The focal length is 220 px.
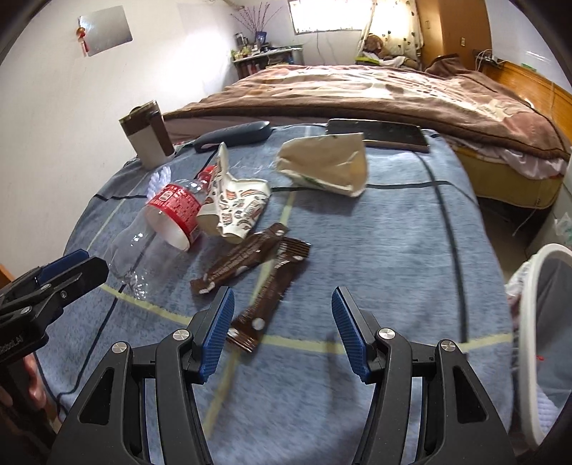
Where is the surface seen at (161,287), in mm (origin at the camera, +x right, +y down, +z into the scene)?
(-111, 47, 181)

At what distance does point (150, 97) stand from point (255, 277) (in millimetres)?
1676

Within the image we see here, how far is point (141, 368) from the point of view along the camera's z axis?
6.0cm

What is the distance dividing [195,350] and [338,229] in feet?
0.483

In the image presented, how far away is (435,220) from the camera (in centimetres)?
16.1

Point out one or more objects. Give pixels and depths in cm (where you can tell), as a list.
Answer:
- crushed paper cup [234,210]: 19.8 cm
- crumpled beige paper bag [327,172]: 20.8 cm
- white bin [532,321]

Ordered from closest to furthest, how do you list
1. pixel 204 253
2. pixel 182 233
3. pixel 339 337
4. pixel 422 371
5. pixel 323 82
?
1. pixel 422 371
2. pixel 339 337
3. pixel 182 233
4. pixel 204 253
5. pixel 323 82

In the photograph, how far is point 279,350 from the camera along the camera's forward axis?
12.9 cm

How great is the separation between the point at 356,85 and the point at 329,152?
0.876 m

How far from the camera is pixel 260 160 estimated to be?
0.291 meters

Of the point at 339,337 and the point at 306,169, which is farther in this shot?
the point at 306,169

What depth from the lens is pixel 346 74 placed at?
3.368ft

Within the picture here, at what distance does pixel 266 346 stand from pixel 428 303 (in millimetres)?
115

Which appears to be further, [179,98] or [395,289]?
[179,98]

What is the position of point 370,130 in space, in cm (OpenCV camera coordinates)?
(13.7, -16.3, 28.8)

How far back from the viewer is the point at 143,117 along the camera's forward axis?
298mm

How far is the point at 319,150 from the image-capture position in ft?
0.678

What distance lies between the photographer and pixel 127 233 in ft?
0.511
